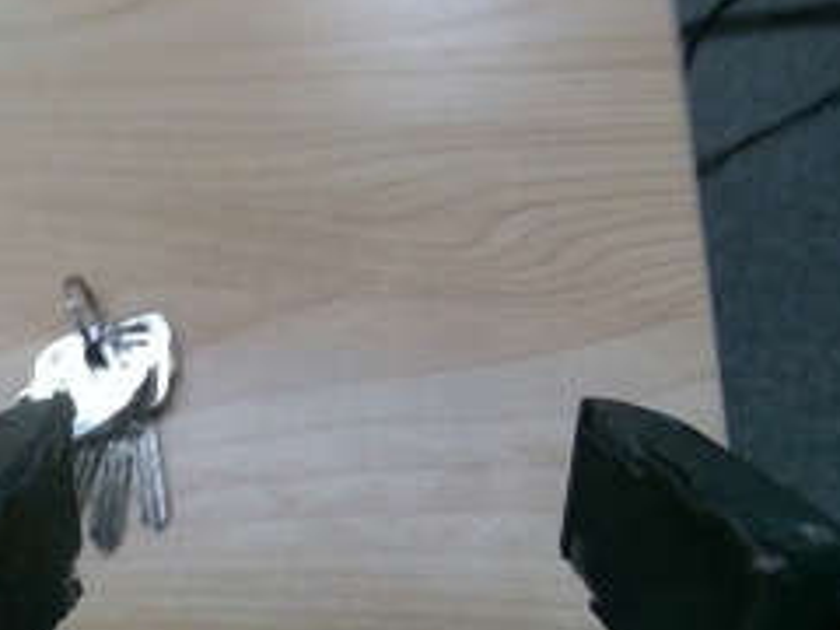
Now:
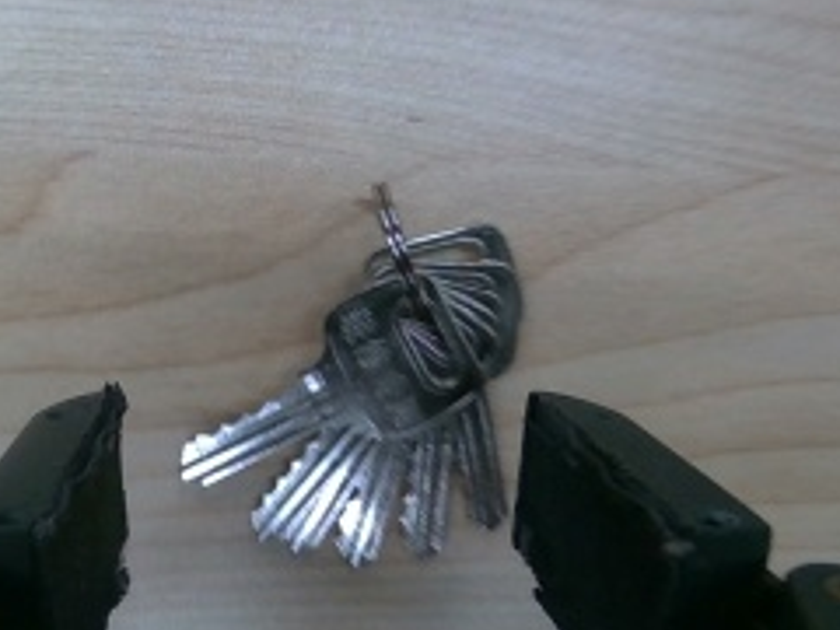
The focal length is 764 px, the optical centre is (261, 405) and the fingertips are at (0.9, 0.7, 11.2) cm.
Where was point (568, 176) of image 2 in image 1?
[212, 293]
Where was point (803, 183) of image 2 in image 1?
[359, 299]
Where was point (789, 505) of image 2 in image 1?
[394, 515]
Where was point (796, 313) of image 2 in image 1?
[368, 377]
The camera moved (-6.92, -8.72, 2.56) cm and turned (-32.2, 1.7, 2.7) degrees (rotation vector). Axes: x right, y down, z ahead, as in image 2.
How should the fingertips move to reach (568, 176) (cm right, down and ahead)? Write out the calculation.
Match in image 1: (212, 293)
Lens distortion: small
With the camera's turn undone = (212, 293) rotated by (32.2, -1.7, -2.7) degrees = (151, -245)
Shift in y = -245 - 176 = -421 px
Pixels from centre = -245 - 405 = -650 px
Depth = (focal length * move down - pixels from centre * move ahead) / shift = (764 * (-8.72) - (-650) * 2.56) / (-421) = (-6662.08 - (-1664)) / (-421) = -4998.08 / (-421) = 11.9 cm
Right of the camera = (x - centre x) * depth / focal length = (568 - 261) * 11.9 / 764 = 4.8 cm
Down from the camera = (y - centre y) * depth / focal length = (176 - 405) * 11.9 / 764 = -3.6 cm
From the fingertips = (right, down, depth) - fingertips = (4.8, -3.6, 11.9) - (0.9, 0.7, 11.2) = (3.9, -4.3, 0.7) cm
If I closed now, would that point be between the fingertips? no
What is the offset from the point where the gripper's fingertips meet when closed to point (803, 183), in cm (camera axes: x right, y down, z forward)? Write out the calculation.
Match in image 1: (359, 299)
Lens distortion: small
With the camera's turn undone = (359, 299) rotated by (32.2, -1.7, -2.7) degrees = (342, -243)
Shift in x = 342 - 803 = -461 px
Pixels from centre = 342 - 261 = 81 px
Depth = (focal length * move right - pixels from centre * move ahead) / shift = (764 * (-6.92) - 81 * 2.56) / (-461) = (-5286.88 - 207.36) / (-461) = -5494.24 / (-461) = 11.9 cm
Right of the camera = (x - centre x) * depth / focal length = (803 - 261) * 11.9 / 764 = 8.4 cm
Down from the camera = (y - centre y) * depth / focal length = (183 - 405) * 11.9 / 764 = -3.5 cm
From the fingertips = (right, down, depth) - fingertips = (8.4, -3.5, 11.9) - (0.9, 0.7, 11.2) = (7.5, -4.2, 0.7) cm
If I closed now, would that point be between the fingertips? no
